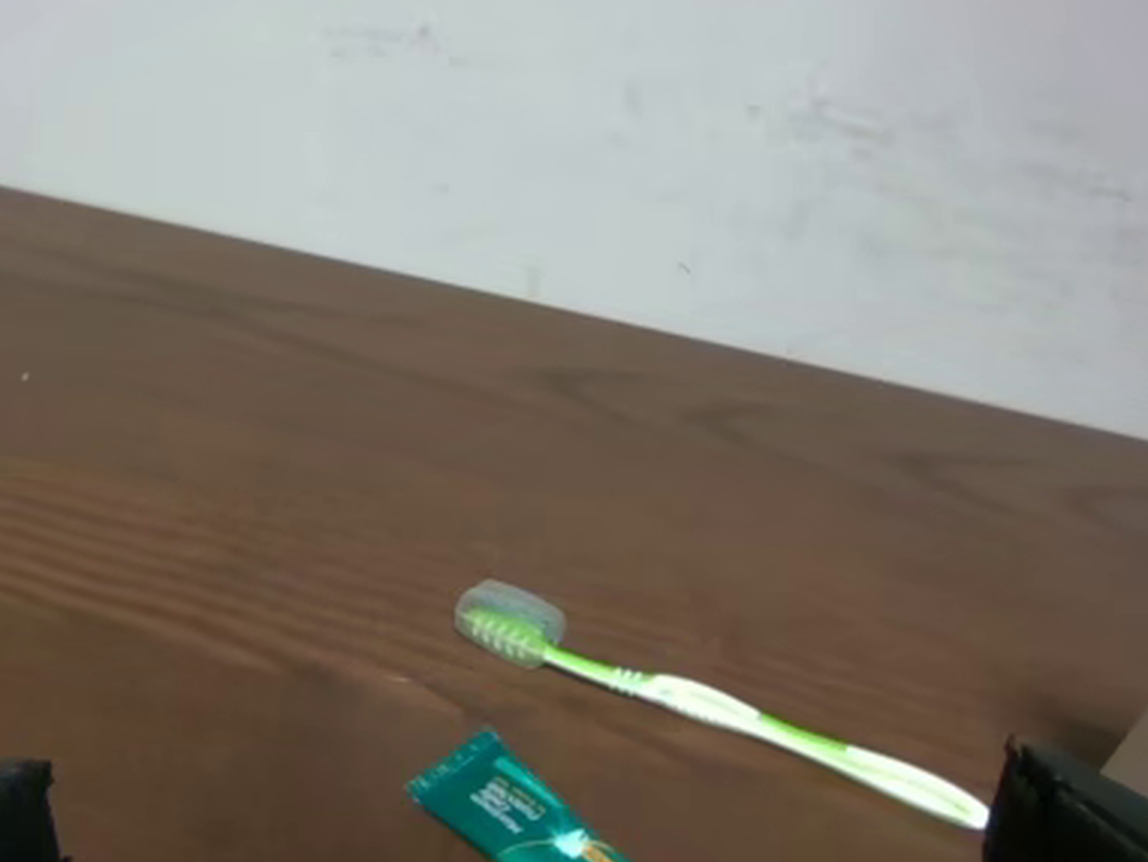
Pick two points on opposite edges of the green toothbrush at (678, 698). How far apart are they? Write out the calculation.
Physical size ≈ 18.8 cm
Edges: (459, 600), (968, 828)
Size in pixels = √((968 − 459)² + (828 − 600)²) = 558 px
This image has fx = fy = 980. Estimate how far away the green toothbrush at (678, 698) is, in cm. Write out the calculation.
Depth = focal length × physical size ÷ size in pixels = 980 × 18.8 ÷ 558 = 33.0 cm
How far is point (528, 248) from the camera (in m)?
0.610
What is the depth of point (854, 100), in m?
0.538
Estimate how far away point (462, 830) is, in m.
0.284
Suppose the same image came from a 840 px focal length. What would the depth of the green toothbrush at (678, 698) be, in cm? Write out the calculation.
Depth = focal length × physical size ÷ size in pixels = 840 × 18.8 ÷ 558 = 28.3 cm
